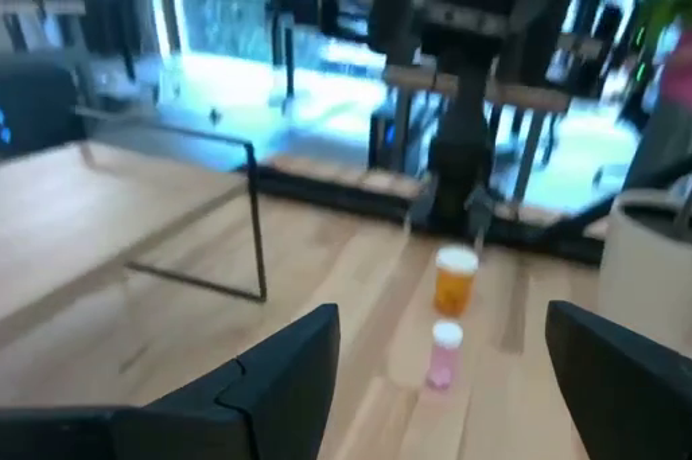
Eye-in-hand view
1. lateral delta fingertips to the pinkish medicine bottle
Give it in cm. Roughly is fine.
right 3 cm
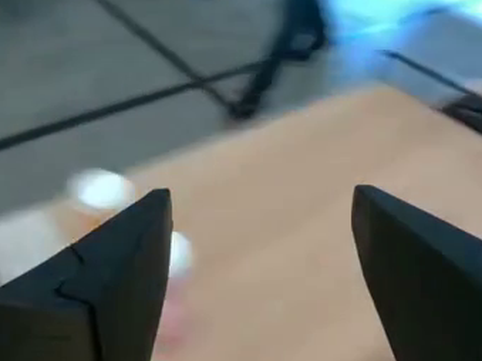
2. lateral delta fingertips to the white cap @ (98, 188)
Give it in cm. Roughly is fine.
left 7 cm
